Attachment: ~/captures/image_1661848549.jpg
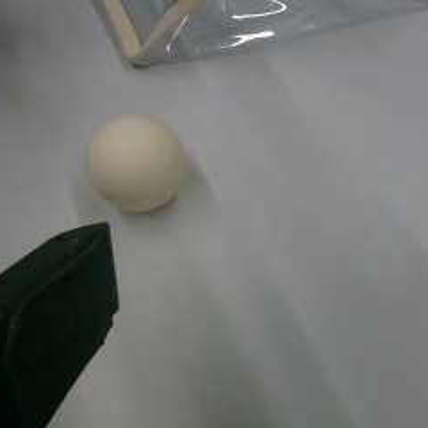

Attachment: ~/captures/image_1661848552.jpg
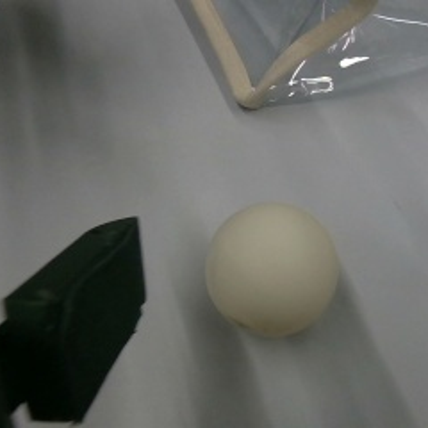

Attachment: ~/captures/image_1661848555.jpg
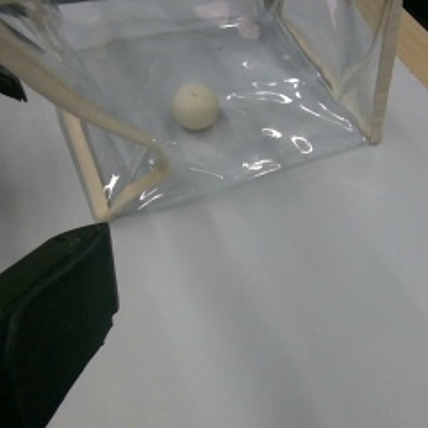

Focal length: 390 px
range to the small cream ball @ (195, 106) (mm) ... 322
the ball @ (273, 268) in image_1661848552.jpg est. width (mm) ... 38
